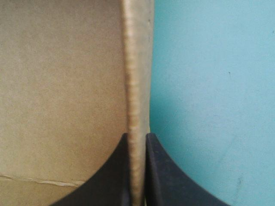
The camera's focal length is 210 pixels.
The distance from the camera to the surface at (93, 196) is 2.5 in.
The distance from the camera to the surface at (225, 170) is 11.0 in.
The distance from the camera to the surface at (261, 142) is 10.9 in.
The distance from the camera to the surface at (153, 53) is 13.4 in.
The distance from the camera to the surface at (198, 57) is 12.7 in.
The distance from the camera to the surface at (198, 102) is 12.1 in.
